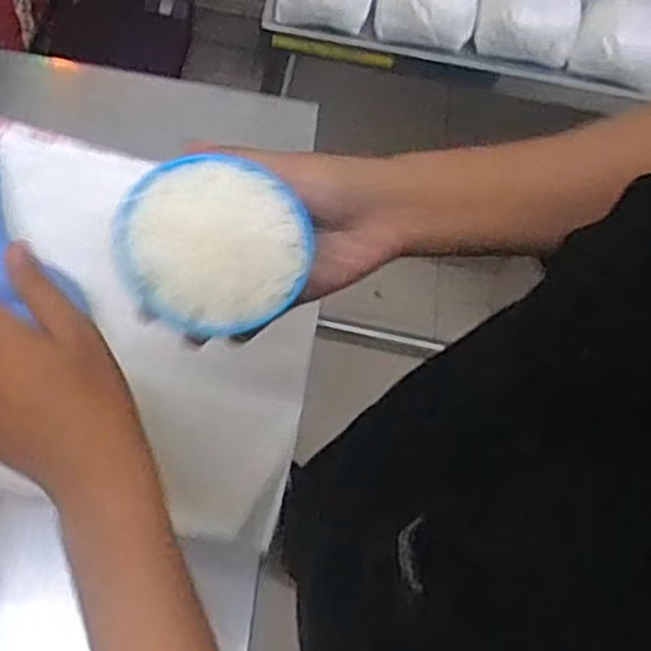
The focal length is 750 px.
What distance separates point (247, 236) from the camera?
13.73 inches

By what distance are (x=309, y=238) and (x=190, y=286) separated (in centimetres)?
6.1

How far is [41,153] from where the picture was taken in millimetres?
551

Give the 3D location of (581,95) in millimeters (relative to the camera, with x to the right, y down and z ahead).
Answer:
(224, -213, 715)

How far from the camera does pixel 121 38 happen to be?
5.505 feet

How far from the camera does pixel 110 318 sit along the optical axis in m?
0.508

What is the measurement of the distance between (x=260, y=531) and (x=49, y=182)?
0.295 meters

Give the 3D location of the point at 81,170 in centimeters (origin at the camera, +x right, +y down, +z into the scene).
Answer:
(-19.1, -12.2, 55.2)

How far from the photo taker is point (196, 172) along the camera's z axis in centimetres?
35.1

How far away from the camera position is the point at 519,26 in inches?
25.88

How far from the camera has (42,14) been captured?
157.7cm

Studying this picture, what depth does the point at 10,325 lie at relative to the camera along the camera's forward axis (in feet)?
0.993

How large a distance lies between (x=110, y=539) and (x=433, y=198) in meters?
0.225

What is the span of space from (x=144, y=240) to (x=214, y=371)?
20.0 cm

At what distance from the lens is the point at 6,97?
0.644 m

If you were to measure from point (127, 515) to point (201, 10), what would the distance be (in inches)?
59.12

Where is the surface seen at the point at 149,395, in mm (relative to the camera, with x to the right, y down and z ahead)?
(-122, 46, 506)
